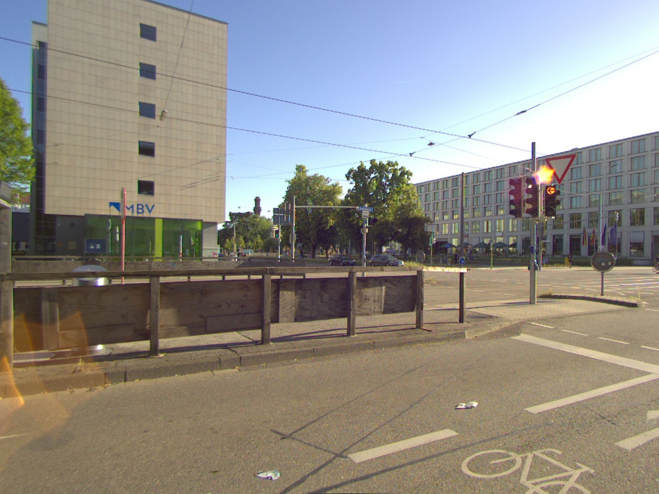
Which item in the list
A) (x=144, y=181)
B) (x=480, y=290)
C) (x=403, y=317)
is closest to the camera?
(x=403, y=317)

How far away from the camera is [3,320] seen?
14.6 feet

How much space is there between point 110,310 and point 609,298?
12782mm

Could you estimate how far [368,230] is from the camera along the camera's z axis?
6645cm

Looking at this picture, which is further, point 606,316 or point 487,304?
point 487,304

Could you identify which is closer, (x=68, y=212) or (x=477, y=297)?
(x=477, y=297)

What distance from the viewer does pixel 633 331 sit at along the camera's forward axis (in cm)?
747

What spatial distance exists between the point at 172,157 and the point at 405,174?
40.5 meters

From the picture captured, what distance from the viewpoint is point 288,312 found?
5.97 meters

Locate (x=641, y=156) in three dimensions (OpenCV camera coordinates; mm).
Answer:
(56878, -15779, 71189)

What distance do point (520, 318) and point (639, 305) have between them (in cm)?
481

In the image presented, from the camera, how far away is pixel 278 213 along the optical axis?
3520 cm

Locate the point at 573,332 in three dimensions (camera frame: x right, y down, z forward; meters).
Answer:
(4.61, 1.55, 7.45)

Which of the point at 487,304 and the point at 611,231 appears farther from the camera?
the point at 611,231

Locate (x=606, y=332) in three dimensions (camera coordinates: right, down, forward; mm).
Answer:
(5157, 1541, 7304)

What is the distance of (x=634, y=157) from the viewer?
72379 millimetres

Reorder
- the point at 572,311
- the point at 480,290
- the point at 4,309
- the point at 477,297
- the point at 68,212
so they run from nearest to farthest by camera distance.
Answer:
the point at 4,309, the point at 572,311, the point at 477,297, the point at 480,290, the point at 68,212

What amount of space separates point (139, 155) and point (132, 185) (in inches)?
103

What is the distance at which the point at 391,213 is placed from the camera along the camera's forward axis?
61.7 metres

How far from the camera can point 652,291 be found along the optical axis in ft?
46.4

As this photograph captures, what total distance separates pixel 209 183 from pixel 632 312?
35.8m

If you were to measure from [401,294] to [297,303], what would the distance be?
6.47 ft

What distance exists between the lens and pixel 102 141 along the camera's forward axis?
115ft
